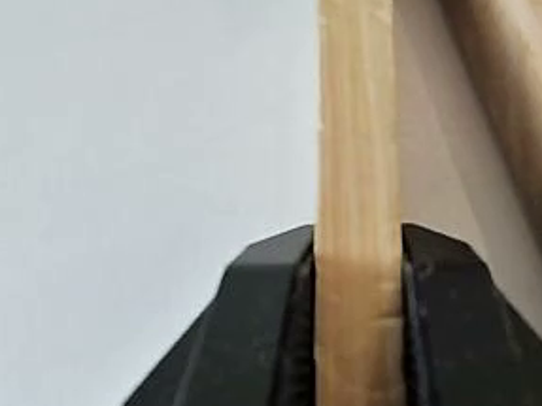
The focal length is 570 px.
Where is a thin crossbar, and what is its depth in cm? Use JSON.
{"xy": [352, 51], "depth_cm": 8.7}
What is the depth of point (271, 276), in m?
0.072
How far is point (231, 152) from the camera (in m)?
0.103
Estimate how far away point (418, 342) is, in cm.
6.5
